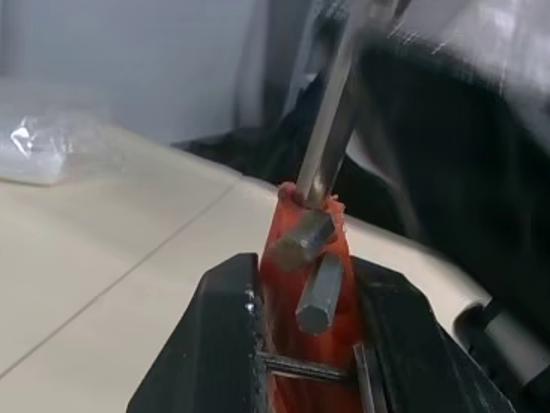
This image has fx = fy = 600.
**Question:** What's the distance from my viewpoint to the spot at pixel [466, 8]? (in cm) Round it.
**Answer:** ~63 cm

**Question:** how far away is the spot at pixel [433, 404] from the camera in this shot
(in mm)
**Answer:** ~64 mm

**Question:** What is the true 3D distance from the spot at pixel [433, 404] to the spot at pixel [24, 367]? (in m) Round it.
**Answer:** ~0.29 m

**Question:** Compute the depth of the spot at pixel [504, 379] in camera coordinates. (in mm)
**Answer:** ~110 mm

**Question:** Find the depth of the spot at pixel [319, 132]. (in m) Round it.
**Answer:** ~0.09 m

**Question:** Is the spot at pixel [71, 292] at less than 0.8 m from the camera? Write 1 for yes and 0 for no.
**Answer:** 1

